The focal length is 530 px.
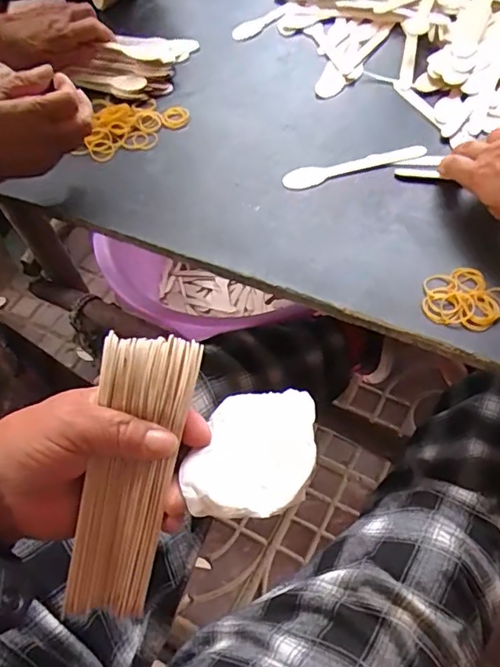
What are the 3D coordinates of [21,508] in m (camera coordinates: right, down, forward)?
(-0.120, 0.092, 0.272)

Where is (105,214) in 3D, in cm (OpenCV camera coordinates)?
(-14.5, -11.8, 54.4)

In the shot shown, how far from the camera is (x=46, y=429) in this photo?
0.879 ft

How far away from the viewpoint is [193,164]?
59.9cm

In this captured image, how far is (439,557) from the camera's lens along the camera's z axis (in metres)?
0.388

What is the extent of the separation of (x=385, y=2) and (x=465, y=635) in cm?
74.5

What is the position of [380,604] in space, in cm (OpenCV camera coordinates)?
(9.5, 19.8, 36.7)

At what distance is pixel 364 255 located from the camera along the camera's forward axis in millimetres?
507

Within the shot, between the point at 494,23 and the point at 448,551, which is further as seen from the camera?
the point at 494,23

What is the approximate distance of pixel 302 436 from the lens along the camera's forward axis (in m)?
0.277

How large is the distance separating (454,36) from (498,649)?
0.802 meters

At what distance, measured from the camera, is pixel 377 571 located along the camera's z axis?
1.248 feet

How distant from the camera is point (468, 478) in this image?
19.47 inches

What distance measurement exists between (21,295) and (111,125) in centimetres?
53.5

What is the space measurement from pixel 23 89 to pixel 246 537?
2.036ft

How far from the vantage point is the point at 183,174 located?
1.952 feet

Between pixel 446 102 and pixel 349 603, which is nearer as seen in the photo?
pixel 349 603

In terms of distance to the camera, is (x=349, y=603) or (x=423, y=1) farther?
(x=423, y=1)

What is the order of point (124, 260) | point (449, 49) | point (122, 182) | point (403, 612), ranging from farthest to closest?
point (124, 260) → point (449, 49) → point (122, 182) → point (403, 612)

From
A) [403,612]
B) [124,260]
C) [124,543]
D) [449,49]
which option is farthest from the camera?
[124,260]

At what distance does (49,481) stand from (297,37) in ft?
2.204

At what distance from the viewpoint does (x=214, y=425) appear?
30.0 cm

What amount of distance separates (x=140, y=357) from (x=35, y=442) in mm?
68
